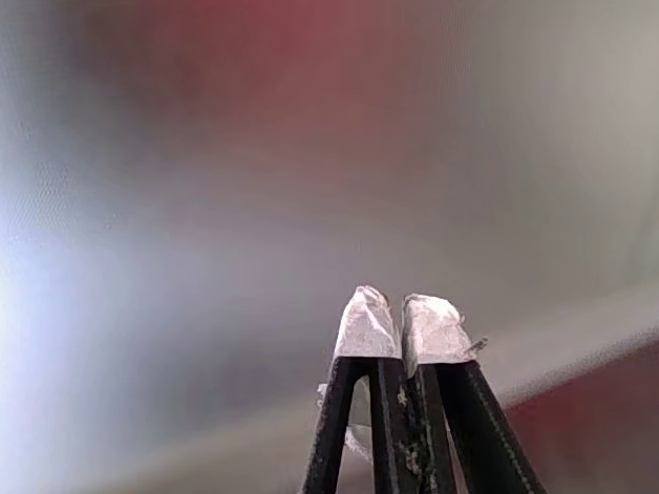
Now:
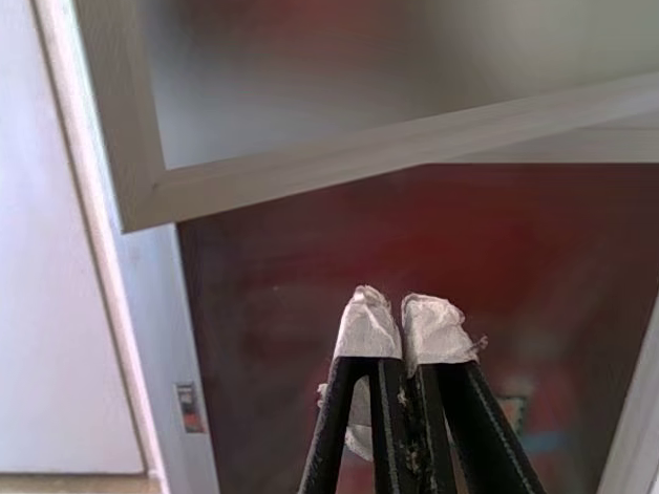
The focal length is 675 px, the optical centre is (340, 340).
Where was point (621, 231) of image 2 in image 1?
out of view
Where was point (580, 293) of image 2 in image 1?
out of view
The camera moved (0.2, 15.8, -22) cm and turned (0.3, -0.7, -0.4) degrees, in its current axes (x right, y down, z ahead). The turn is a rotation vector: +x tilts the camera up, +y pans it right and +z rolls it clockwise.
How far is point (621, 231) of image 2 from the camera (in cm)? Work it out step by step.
In image 1: out of view, so can't triangulate
Depth by eye: about 72.5 cm
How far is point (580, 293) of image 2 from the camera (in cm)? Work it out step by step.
In image 1: out of view, so can't triangulate
Depth by eye: about 77.3 cm
